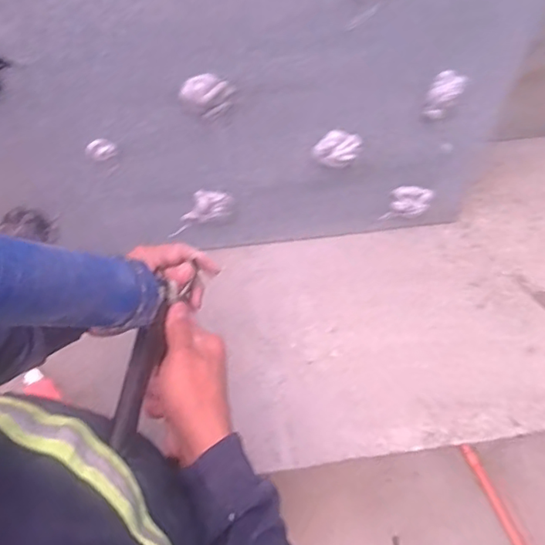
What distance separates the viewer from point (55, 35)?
1.600 feet

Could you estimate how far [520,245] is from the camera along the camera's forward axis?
873 mm

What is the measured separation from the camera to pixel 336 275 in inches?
32.15

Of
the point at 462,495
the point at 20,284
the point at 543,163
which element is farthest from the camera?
the point at 462,495

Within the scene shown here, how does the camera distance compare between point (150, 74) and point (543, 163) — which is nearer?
point (150, 74)

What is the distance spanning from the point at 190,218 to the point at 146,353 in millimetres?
327

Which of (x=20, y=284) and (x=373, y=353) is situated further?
(x=373, y=353)

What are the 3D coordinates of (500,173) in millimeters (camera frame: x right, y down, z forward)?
(389, -181, 919)

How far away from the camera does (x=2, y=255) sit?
280 mm

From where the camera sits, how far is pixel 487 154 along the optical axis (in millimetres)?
923

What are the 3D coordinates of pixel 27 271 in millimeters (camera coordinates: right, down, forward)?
(-144, -2, 295)

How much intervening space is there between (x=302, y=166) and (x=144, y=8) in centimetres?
30.5

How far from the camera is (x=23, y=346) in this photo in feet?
1.534

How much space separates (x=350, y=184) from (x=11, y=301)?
1.812ft

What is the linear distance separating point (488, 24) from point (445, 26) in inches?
2.13

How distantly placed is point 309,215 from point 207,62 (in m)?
0.313

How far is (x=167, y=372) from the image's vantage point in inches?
17.47

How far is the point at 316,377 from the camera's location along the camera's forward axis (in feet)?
2.509

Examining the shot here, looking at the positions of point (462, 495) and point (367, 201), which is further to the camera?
point (462, 495)

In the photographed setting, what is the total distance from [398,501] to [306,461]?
787mm

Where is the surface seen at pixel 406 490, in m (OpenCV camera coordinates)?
(0.309, 0.499, 1.421)

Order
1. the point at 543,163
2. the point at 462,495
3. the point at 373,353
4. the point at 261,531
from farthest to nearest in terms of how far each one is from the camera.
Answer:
the point at 462,495 → the point at 543,163 → the point at 373,353 → the point at 261,531

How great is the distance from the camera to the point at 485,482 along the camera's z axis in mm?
1466
